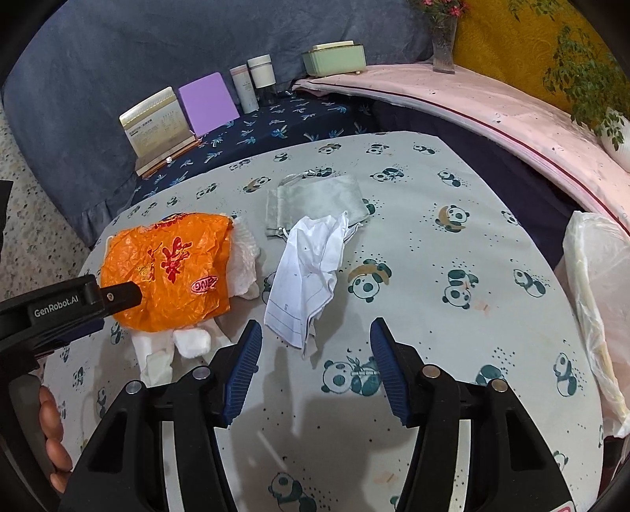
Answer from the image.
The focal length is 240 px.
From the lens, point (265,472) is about 0.10 m away.
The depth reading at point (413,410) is 0.06 m.
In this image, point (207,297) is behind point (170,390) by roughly 0.07 m.
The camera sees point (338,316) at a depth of 0.16 m.
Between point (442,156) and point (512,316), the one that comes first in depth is point (512,316).
